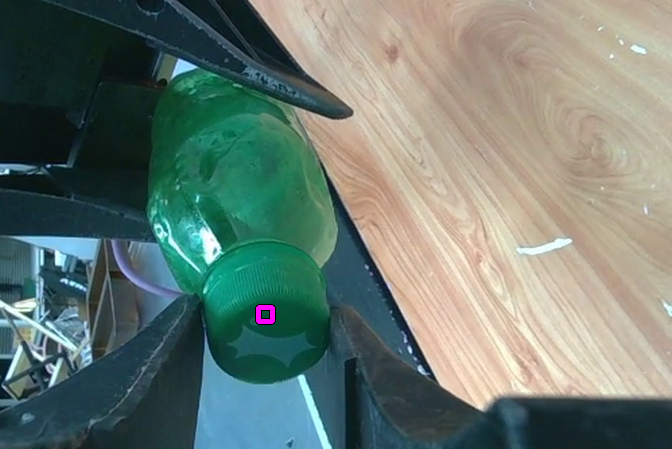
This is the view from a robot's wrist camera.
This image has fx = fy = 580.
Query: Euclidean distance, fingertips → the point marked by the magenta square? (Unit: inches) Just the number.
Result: 0.8
